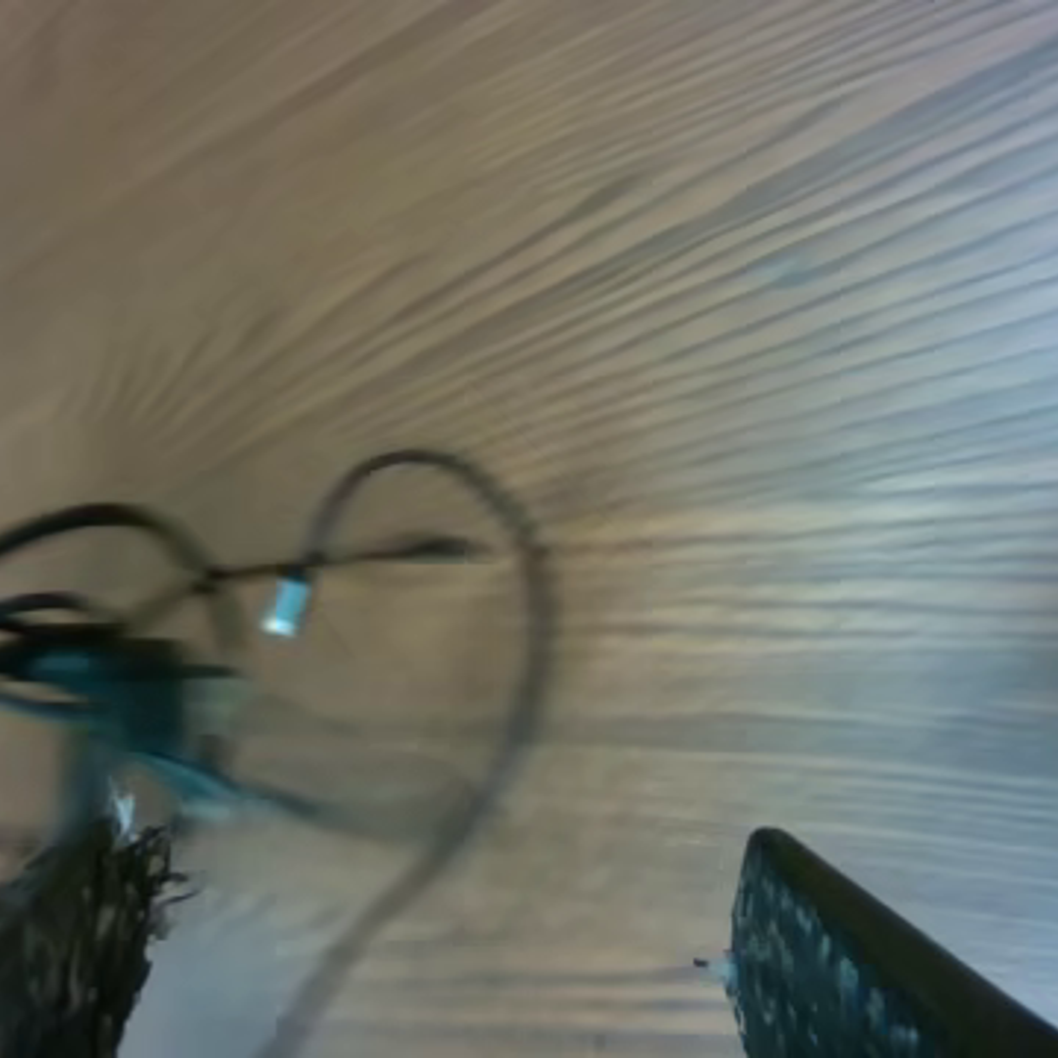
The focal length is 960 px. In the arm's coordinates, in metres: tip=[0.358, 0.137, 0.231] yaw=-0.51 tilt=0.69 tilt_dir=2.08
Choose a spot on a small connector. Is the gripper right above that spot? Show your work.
Small connector: pixel (292, 592)
Where the gripper would land: (915, 586)
Offset right in the picture: about -0.270 m
Offset up in the picture: about -0.028 m
Picture right, in the arm's axes = (cos(yaw), sin(yaw)) = (cos(-0.51), sin(-0.51)) = (0.873, -0.488)
Picture up, in the arm's axes = (-sin(yaw), cos(yaw)) = (0.488, 0.873)
Move = offset right * picture right + offset up * picture up = -0.270 * (0.873, -0.488) + (-0.028) * (0.488, 0.873) = (-0.249, 0.107) m
Target = tip + move = (0.358, 0.137) + (-0.249, 0.107) = (0.109, 0.244) m
Length of the move = sqrt((-0.249)^2 + 0.107^2) = 0.271 m
Lined up (within 0.02 m)? 0.271 >= 0.02, so no
